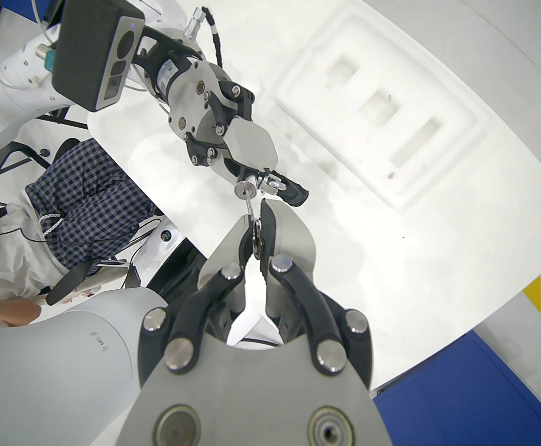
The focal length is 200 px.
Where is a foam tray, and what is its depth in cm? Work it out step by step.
Pixel: (439, 93)
Endpoints: (335, 156), (428, 52)
Size in the image = sqrt((428 - 335)**2 + (156 - 52)**2) = 140 px
Actual size ~ 22.9 cm
Depth = focal length * actual size / size in the image = 200 * 22.9 / 140 = 32.7 cm
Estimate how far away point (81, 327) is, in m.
0.32
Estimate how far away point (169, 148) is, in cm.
47.3
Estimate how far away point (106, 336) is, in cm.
32.9
